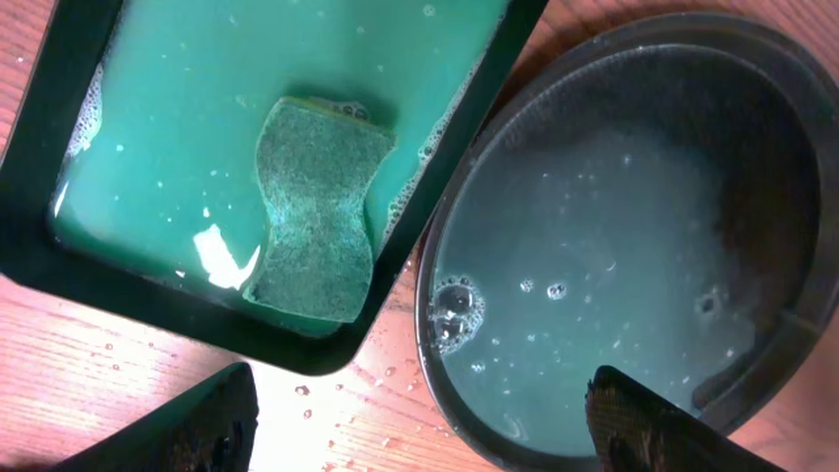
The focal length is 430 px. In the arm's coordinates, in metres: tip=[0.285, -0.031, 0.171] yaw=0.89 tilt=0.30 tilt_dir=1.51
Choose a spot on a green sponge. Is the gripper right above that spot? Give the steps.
Green sponge: pixel (312, 210)
Going straight down, the gripper lands at: (356, 222)
Error right in the image ≈ -0.023 m
Error up in the image ≈ 0.008 m
Image right, in the arm's axes = (cos(yaw), sin(yaw)) = (cos(0.89), sin(0.89)) = (0.629, 0.777)
Image up, in the arm's axes = (-sin(yaw), cos(yaw)) = (-0.777, 0.629)
Move = error right × image right + error up × image up = -0.023 × (0.629, 0.777) + 0.008 × (-0.777, 0.629) = (-0.021, -0.013) m
Goal = tip + move = (0.285, -0.031) + (-0.021, -0.013) = (0.264, -0.044) m
Length of the move = √((-0.021)² + (-0.013)²) = 0.025 m
Lined up (within 0.02 m)? 0.025 ≥ 0.02, so no
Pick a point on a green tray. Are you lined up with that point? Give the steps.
Green tray: pixel (171, 299)
Going straight down, the gripper lands at: (356, 222)
Error right in the image ≈ -0.106 m
Error up in the image ≈ -0.044 m
Image right, in the arm's axes = (cos(yaw), sin(yaw)) = (cos(0.89), sin(0.89)) = (0.629, 0.777)
Image up, in the arm's axes = (-sin(yaw), cos(yaw)) = (-0.777, 0.629)
Move = error right × image right + error up × image up = -0.106 × (0.629, 0.777) + (-0.044) × (-0.777, 0.629) = (-0.032, -0.110) m
Goal = tip + move = (0.285, -0.031) + (-0.032, -0.110) = (0.253, -0.141) m
Length of the move = √((-0.032)² + (-0.110)²) = 0.115 m
Lined up (within 0.02 m)? 0.115 ≥ 0.02, so no
